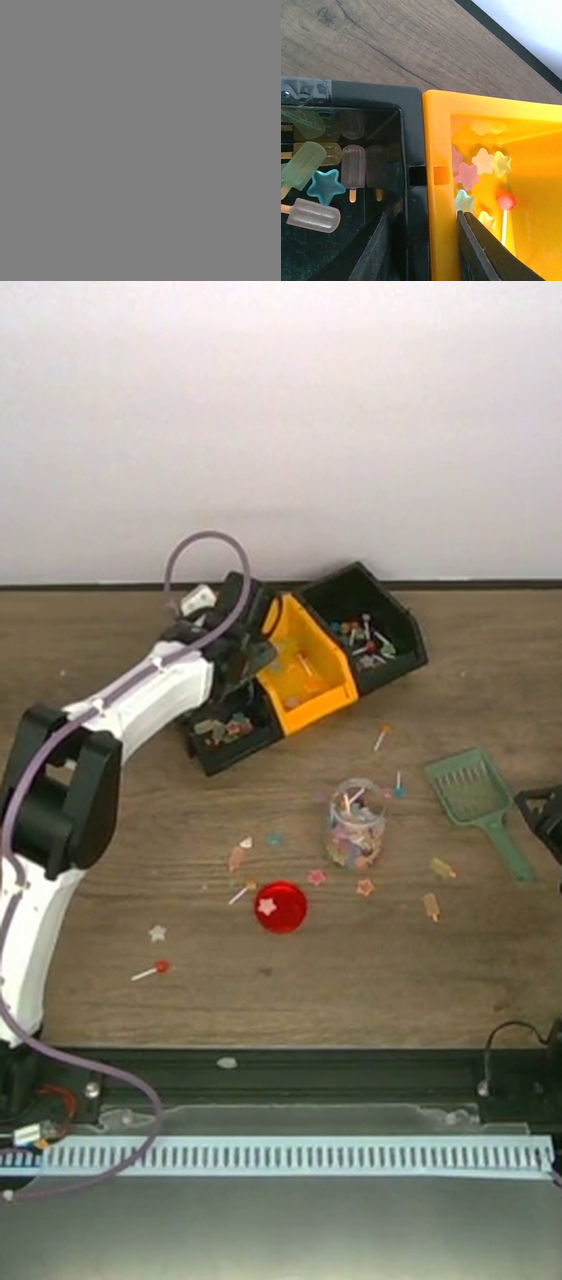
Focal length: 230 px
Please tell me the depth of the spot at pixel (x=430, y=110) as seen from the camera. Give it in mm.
90 mm
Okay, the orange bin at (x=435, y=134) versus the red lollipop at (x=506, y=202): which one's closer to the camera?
the orange bin
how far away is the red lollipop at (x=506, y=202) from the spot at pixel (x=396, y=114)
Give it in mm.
131 mm
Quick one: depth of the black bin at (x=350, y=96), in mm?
81 mm
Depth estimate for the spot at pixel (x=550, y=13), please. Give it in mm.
215 mm
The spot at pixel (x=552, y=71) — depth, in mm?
270 mm
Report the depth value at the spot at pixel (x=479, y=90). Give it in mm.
204 mm
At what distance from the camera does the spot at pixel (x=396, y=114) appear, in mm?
88 mm
